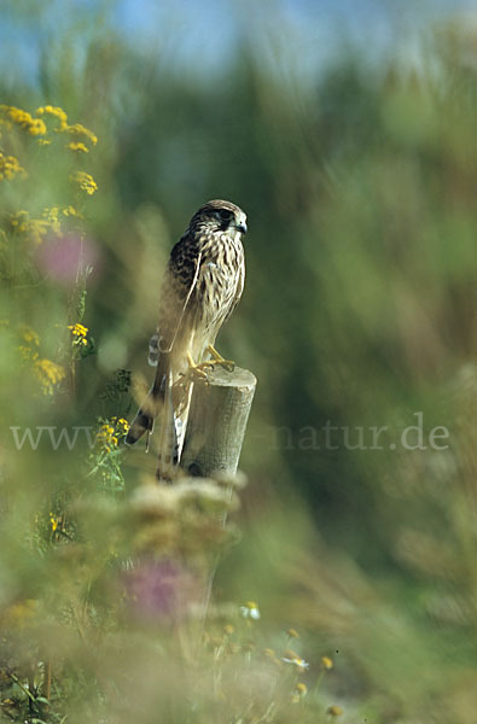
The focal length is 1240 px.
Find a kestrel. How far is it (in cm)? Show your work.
Position in the image: (191, 321)
Edge pixels: (157, 476), (222, 200)
Size in pixels = √((222 − 157)² + (476 − 200)²) = 284 px
Actual size ≈ 32.0 cm
Depth = focal length × actual size ÷ size in pixels = 1240 × 32.0 ÷ 284 = 139.7 cm
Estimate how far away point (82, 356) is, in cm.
119.6
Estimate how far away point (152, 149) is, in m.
1.11
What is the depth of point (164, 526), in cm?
95.8
